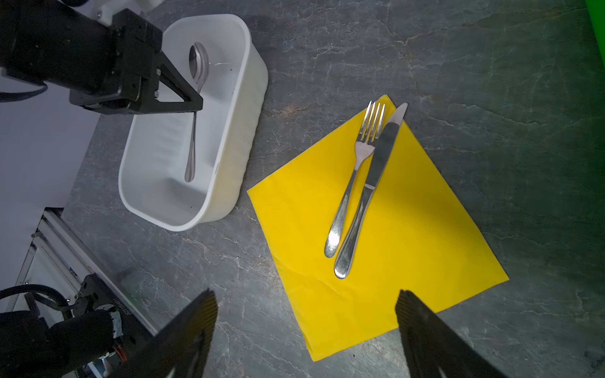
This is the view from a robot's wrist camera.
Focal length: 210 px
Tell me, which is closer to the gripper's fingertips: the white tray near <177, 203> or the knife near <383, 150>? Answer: knife
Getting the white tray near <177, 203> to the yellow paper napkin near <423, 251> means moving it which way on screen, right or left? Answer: right
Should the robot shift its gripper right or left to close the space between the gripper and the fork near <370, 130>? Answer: right
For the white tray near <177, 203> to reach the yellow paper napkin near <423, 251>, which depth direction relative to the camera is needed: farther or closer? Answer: closer
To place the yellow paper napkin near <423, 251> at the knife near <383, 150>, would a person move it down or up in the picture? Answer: up
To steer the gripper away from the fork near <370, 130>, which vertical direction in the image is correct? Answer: down
